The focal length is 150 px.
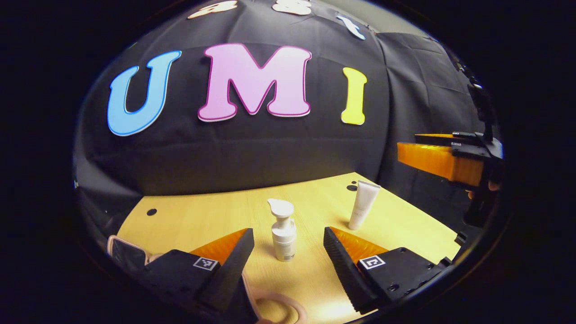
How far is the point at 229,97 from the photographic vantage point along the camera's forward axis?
36.0 cm

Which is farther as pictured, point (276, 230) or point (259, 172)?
point (259, 172)

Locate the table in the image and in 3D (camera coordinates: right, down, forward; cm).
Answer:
(202, 220), at (-29.2, 20.8, 38.3)

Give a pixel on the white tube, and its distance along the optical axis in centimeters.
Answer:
[363, 204], 30.6 centimeters

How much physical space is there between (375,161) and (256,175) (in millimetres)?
653

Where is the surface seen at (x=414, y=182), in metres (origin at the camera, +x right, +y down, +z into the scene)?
(0.756, 0.120, 0.643)

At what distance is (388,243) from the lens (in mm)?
275

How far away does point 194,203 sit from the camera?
1.511ft

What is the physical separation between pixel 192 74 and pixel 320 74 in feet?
1.429

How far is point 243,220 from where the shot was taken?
409 mm

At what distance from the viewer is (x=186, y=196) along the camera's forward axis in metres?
0.489

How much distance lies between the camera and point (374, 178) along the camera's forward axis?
2.708 ft

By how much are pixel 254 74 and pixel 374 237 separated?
64.1 centimetres

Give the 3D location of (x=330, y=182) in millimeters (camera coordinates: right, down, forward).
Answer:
(177, 90, 632)

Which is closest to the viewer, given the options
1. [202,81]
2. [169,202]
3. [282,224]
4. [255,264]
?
[282,224]

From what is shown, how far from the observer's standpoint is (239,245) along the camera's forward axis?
0.329 feet

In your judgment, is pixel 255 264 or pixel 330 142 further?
pixel 330 142

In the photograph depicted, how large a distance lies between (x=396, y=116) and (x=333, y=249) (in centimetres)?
88.9

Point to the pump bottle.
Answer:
(284, 234)

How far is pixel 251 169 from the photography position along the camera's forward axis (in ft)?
1.689
